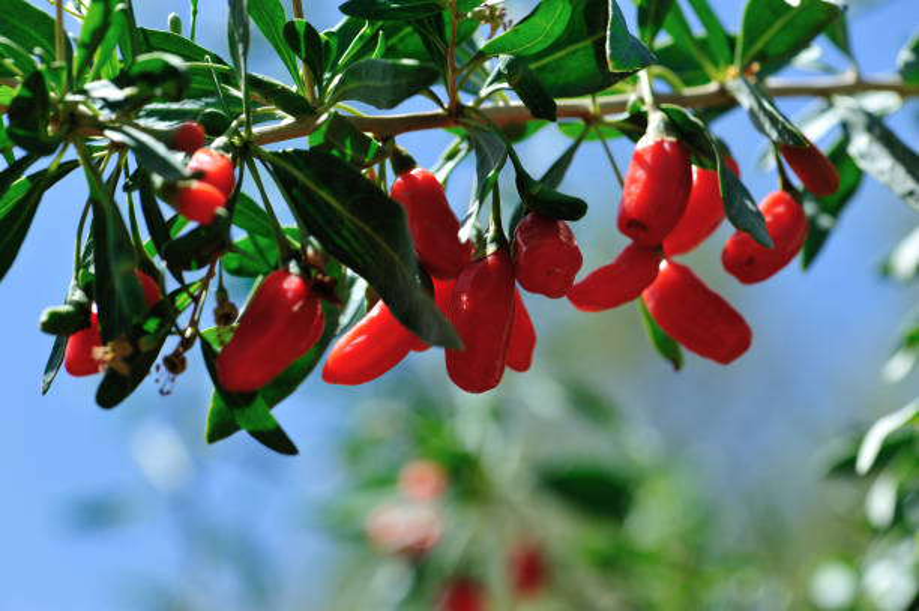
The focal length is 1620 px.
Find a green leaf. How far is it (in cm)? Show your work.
Location: (361, 234)
Edge pixels: (290, 150), (455, 346)
Size in the image = √((455 - 290)² + (346 - 150)²) = 256 px
Actual size ≈ 3.2 cm
Depth = focal length × actual size / size in the image = 1620 × 3.2 / 256 = 20.2 cm
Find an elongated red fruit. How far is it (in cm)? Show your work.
Location: (482, 322)
Edge pixels: (472, 391), (491, 252)
Size in the image = √((491 - 472)² + (391 - 252)²) = 140 px
Actual size ≈ 1.8 cm
Depth = focal length × actual size / size in the image = 1620 × 1.8 / 140 = 20.8 cm
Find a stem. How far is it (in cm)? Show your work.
Location: (272, 216)
Edge pixels: (250, 158), (287, 260)
Size in the image = √((287 - 250)² + (260 - 158)²) = 109 px
Actual size ≈ 1.4 cm
Depth = focal length × actual size / size in the image = 1620 × 1.4 / 109 = 20.8 cm
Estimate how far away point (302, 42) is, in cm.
22.2
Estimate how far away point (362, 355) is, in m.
0.21
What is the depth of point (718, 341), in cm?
23.4
